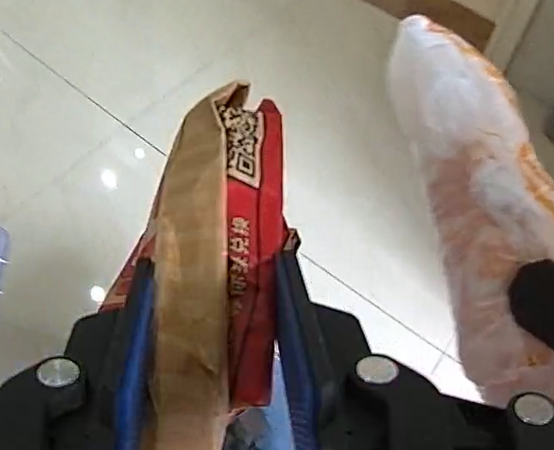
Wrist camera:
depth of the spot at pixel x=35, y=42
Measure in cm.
Relative to the camera, the spot at pixel x=35, y=42 sits at a depth of 117.2 cm.
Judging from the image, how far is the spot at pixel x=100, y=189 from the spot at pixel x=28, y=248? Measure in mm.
In the real scene, the spot at pixel x=100, y=189 and the spot at pixel x=28, y=248 are separated by 184 mm, point to point.
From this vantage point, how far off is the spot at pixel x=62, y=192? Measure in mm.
The depth of the spot at pixel x=62, y=192 is 956 mm.
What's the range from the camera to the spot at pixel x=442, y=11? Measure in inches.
In camera coordinates, the spot at pixel x=442, y=11 has a depth of 58.3 in.
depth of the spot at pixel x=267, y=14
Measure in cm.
The distance between the lens and the spot at pixel x=267, y=14 is 133.8 cm.
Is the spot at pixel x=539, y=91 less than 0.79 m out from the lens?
nope
